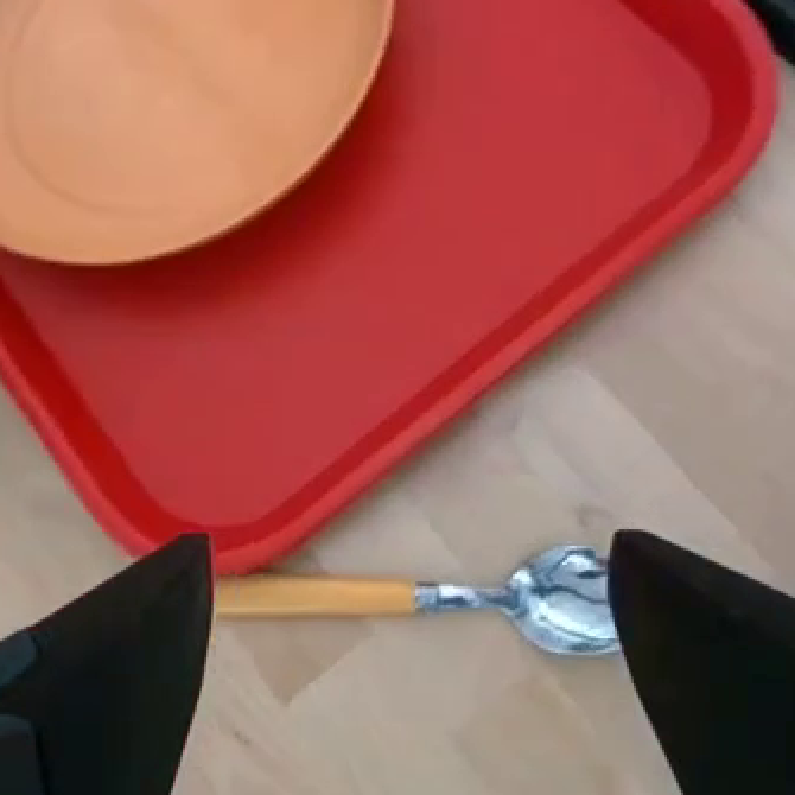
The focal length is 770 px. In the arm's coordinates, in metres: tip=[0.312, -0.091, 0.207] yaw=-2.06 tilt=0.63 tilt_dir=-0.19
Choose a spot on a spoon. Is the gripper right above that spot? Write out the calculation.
Spoon: at (473, 592)
Where the gripper would land: (466, 598)
Error right in the picture ≈ 0.002 m
Error up in the picture ≈ 0.002 m
Picture right, in the arm's axes = (cos(yaw), sin(yaw)) = (cos(-2.06), sin(-2.06)) = (-0.470, -0.883)
Picture up, in the arm's axes = (-sin(yaw), cos(yaw)) = (0.883, -0.470)
Move = error right * picture right + error up * picture up = 0.002 * (-0.470, -0.883) + 0.002 * (0.883, -0.470) = (0.001, -0.003) m
Goal = tip + move = (0.312, -0.091) + (0.001, -0.003) = (0.313, -0.094) m
Length of the move = sqrt(0.001^2 + (-0.003)^2) = 0.003 m
Lined up (within 0.02 m)? 0.003 < 0.02, so yes
